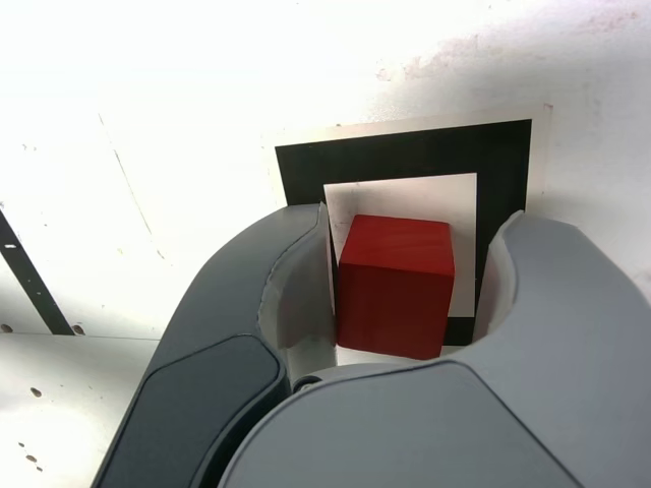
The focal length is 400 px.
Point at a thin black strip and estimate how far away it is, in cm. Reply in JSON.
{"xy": [51, 309], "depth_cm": 25.5}
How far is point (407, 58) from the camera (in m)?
0.139
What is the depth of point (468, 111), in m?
0.143
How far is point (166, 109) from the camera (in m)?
0.169
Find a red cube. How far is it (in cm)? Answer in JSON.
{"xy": [397, 263], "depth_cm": 13.5}
